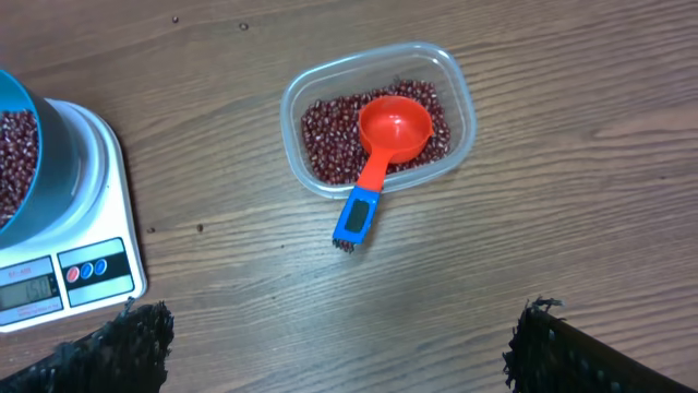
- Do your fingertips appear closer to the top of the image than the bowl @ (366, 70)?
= no
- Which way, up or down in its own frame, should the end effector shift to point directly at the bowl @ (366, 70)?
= up
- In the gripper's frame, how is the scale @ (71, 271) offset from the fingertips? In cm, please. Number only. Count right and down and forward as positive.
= -27.2, 14.1, 20.9
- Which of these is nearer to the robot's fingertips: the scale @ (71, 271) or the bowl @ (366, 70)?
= bowl
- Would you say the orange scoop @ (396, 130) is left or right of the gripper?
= right
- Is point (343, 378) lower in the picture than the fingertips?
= yes
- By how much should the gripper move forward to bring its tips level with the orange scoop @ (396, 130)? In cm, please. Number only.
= 25.9
